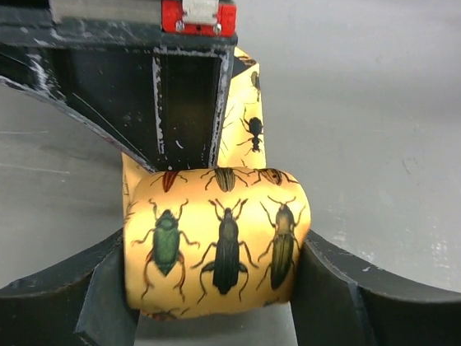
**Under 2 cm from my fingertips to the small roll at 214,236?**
Nope.

